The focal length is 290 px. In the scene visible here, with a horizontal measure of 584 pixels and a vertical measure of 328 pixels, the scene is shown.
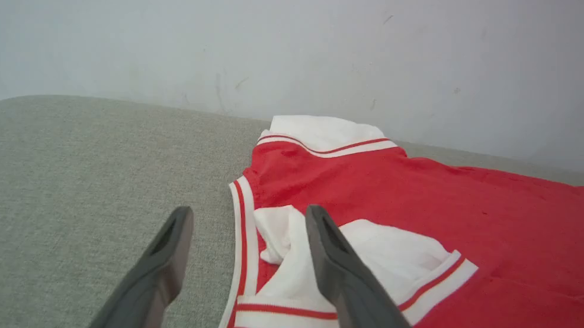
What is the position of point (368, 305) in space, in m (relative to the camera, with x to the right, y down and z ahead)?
(0.017, 0.032, 0.066)

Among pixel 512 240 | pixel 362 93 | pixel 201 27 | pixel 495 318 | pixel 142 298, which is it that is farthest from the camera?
pixel 362 93

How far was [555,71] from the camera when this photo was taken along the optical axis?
1.607 ft

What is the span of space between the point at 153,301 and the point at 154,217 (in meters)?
0.16

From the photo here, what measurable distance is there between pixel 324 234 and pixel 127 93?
530mm

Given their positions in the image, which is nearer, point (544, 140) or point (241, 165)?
point (241, 165)

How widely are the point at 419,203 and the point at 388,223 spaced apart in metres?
0.05

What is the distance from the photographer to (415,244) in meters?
0.20

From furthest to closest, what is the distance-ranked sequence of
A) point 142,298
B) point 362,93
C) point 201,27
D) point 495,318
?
point 362,93 → point 201,27 → point 495,318 → point 142,298

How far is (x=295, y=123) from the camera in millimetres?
338

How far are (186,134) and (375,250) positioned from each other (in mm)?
230

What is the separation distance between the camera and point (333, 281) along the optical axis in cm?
7.8

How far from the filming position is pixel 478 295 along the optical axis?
194 mm

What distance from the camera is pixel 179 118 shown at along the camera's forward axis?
1.154 ft

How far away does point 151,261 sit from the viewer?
0.237ft

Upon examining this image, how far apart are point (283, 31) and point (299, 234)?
0.36 m

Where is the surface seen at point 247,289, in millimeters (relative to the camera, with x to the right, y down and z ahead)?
(-27, 76, 172)

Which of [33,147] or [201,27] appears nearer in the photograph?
[33,147]

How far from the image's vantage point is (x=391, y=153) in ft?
1.05

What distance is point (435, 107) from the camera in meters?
0.53

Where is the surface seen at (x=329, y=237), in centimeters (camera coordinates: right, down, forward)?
(1.1, 2.3, 9.0)

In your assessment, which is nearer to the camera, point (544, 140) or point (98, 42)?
point (98, 42)

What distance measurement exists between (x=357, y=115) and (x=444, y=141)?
17.6 cm
